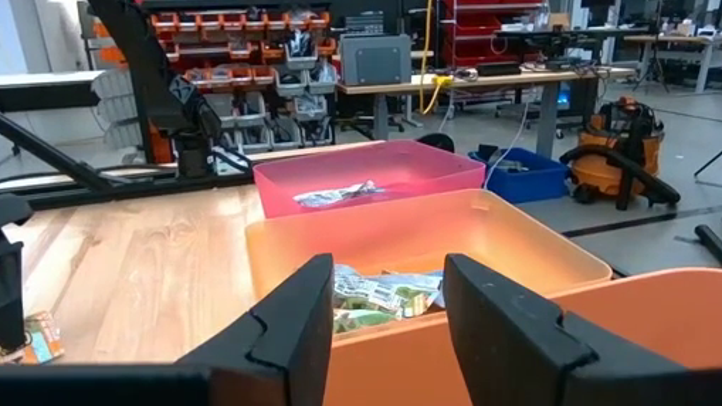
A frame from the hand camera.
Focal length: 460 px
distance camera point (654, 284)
22 cm
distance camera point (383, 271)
48 cm
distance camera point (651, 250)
218 cm
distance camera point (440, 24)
353 cm
